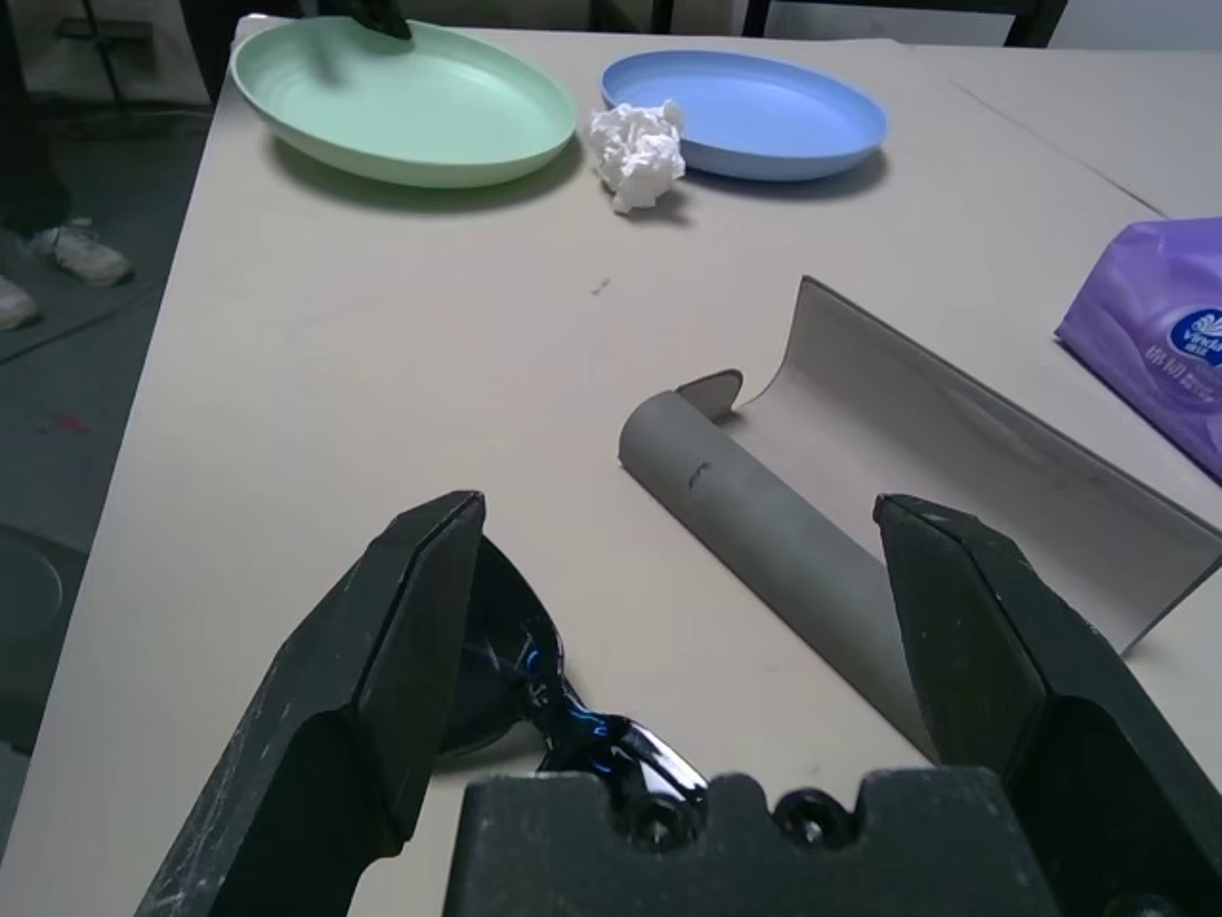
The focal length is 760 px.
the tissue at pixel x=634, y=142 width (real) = 4.5 cm
